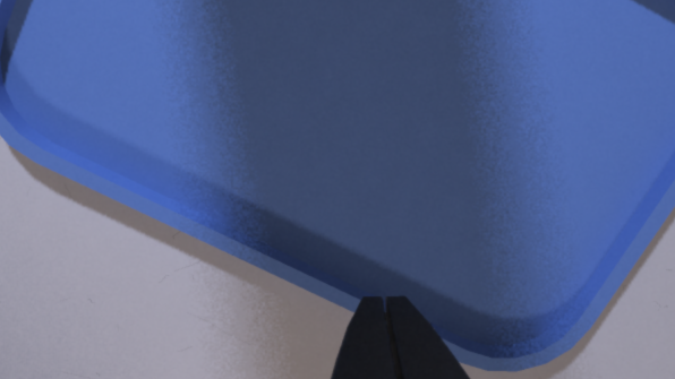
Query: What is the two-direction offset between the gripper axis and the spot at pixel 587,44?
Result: 8.9 cm to the right, 3.8 cm up.
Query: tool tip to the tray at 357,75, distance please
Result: 12.1 cm.
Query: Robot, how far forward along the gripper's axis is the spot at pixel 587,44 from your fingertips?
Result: 11.5 cm.
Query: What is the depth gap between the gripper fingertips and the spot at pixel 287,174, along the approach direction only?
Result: 11.9 cm.
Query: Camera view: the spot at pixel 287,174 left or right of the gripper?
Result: Left.
